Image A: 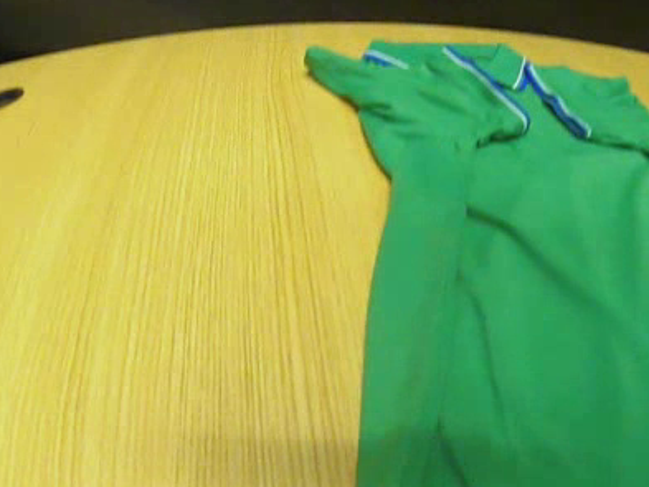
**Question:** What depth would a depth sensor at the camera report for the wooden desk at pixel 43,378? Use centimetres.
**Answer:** 20 cm

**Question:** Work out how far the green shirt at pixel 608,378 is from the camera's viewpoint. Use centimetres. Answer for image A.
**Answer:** 19 cm

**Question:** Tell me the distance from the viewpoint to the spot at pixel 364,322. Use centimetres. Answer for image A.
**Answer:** 22 cm

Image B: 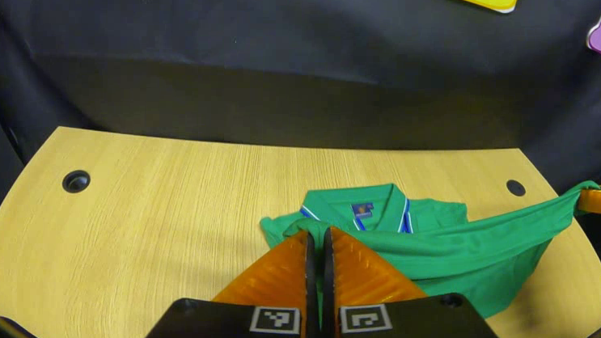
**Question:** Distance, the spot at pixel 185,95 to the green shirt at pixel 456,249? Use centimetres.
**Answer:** 36 cm

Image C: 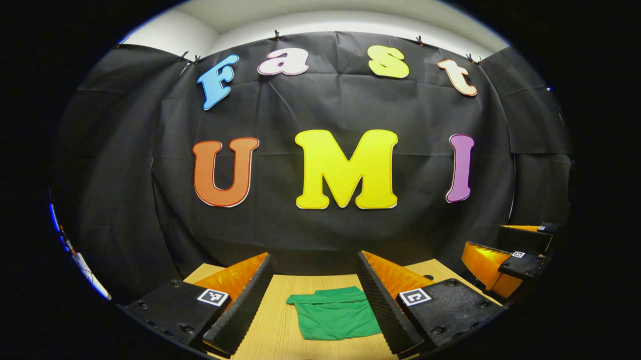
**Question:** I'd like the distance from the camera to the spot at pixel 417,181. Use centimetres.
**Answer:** 46 cm

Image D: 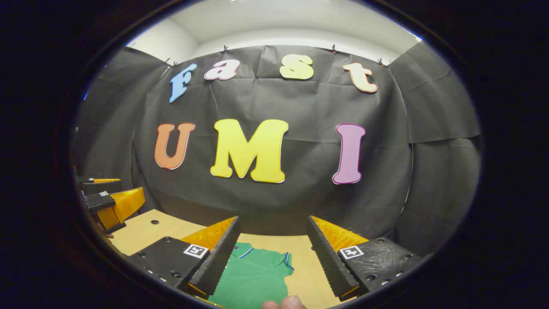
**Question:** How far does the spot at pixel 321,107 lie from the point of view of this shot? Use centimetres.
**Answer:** 61 cm

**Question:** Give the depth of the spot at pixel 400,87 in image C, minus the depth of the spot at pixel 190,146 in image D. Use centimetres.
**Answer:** -17 cm

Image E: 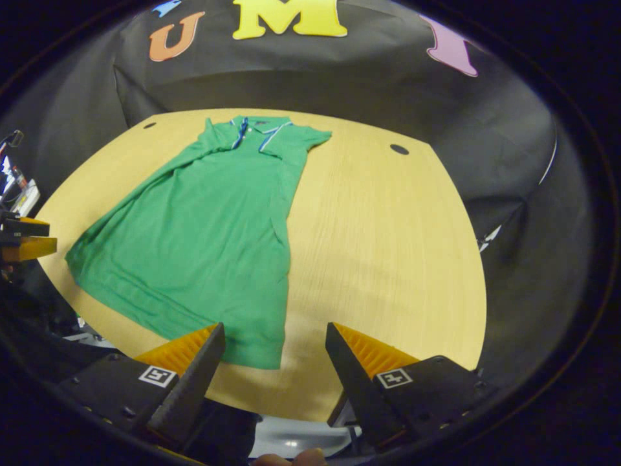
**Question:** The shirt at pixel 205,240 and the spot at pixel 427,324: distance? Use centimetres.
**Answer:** 30 cm

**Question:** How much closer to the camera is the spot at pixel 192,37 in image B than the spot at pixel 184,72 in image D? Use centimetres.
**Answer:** 43 cm

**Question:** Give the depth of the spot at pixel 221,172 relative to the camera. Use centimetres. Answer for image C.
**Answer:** 44 cm

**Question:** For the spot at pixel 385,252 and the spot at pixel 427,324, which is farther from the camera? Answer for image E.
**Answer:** The spot at pixel 385,252

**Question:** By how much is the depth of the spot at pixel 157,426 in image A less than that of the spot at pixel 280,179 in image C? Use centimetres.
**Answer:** 27 cm

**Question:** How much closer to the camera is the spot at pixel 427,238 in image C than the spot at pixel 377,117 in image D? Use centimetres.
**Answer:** 10 cm

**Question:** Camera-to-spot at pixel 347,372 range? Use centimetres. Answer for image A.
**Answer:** 20 cm

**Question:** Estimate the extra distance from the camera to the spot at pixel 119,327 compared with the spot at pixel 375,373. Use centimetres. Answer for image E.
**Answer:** 6 cm

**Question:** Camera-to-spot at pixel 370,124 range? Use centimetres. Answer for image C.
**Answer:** 44 cm

